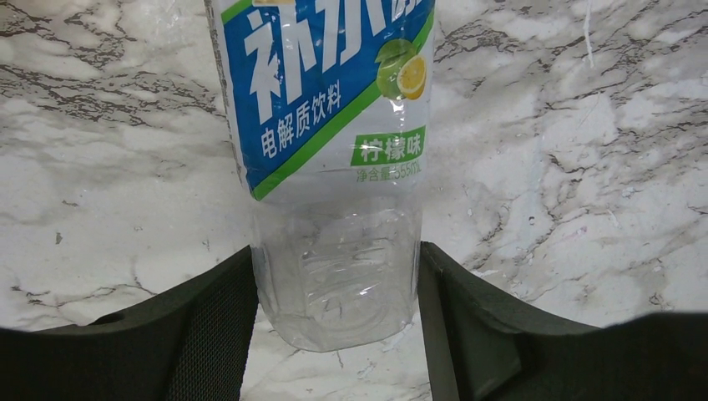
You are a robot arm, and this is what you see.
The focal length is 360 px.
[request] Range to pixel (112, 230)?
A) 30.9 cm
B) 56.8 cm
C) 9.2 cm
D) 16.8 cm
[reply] D
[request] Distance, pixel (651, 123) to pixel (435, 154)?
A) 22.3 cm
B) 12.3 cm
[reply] B
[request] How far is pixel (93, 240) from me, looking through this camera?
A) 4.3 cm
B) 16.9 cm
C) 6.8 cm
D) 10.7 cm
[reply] B
